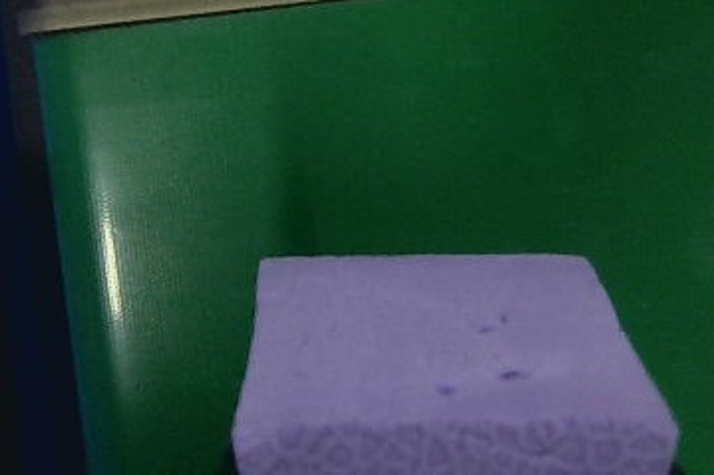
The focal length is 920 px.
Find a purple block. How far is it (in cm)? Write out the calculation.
Position in the image: (456, 422)
Endpoints: (237, 420), (671, 420)
Size in the image = 671 − 237 = 434 px
True size ≈ 5.7 cm
Depth = focal length × true size / size in the image = 920 × 5.7 / 434 = 12.1 cm
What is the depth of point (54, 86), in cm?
20.6
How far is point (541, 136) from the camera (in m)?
0.211
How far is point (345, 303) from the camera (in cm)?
14.9
